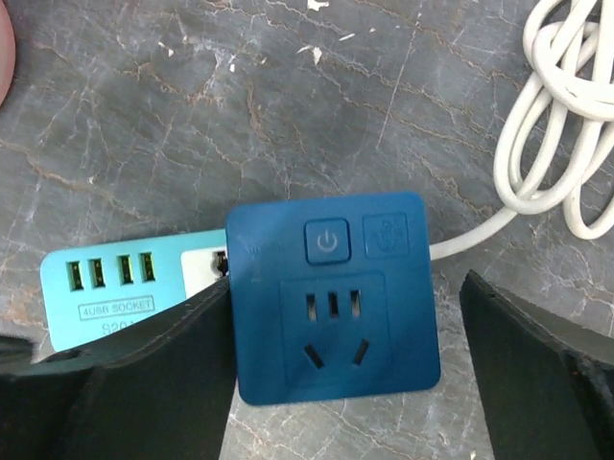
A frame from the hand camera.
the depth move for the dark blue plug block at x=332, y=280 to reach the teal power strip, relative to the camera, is farther
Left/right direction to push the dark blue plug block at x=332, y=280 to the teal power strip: left.
